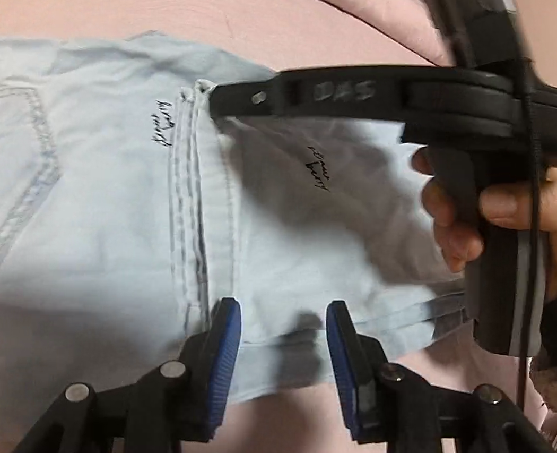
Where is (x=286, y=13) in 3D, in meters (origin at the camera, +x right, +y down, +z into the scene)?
(0.008, -0.270, 0.353)

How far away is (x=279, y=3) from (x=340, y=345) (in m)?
0.422

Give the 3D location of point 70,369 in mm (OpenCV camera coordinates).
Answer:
(-81, 55, 100)

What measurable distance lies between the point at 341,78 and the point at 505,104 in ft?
0.196

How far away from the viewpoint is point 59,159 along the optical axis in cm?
12.9

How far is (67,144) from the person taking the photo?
133 mm

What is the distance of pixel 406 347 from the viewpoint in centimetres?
16.9

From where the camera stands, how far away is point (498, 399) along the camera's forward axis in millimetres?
62

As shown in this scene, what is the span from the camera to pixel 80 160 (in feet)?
0.439

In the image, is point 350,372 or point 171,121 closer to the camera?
point 350,372

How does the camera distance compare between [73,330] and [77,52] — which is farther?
[77,52]

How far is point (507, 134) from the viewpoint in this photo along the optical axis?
8.5cm

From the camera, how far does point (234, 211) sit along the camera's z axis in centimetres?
15.3

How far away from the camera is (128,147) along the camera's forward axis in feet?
0.491

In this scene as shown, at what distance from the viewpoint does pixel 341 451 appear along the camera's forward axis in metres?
0.135

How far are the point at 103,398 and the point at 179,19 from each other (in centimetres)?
29.9

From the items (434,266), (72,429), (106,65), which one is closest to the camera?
(72,429)

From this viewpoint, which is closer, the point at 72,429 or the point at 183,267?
the point at 72,429

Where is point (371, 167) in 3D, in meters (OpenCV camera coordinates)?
(0.063, -0.041, 0.215)

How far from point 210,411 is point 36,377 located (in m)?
0.081

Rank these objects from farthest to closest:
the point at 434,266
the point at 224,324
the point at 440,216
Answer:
the point at 434,266 > the point at 440,216 > the point at 224,324

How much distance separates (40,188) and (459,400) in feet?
0.580

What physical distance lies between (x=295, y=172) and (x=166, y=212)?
2.96 inches
